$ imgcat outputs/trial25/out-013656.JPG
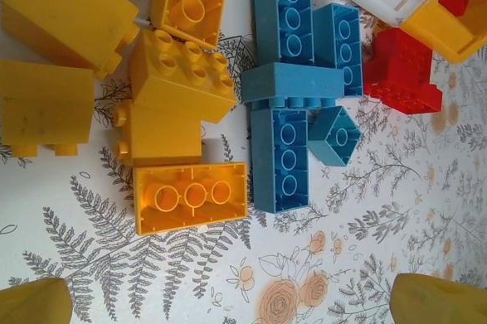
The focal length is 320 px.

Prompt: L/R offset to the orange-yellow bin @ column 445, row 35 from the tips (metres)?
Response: right 0.193

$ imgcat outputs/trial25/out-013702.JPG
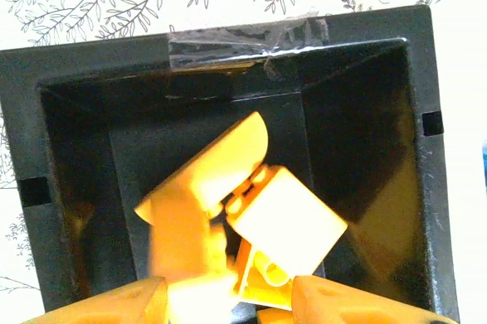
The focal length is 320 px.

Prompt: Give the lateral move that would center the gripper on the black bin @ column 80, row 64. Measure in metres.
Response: left 0.038

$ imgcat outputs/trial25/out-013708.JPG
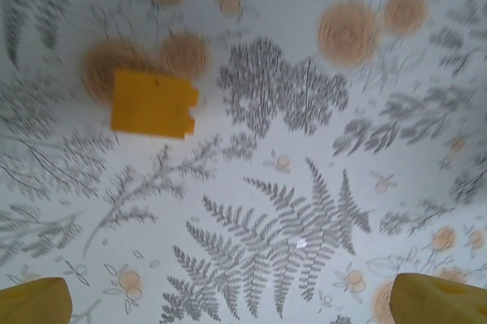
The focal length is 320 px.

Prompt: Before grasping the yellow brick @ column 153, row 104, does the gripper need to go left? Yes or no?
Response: yes

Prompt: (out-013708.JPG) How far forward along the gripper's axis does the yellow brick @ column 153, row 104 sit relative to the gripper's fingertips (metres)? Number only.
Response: 0.095

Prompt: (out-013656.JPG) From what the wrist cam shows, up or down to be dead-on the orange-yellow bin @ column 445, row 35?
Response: up

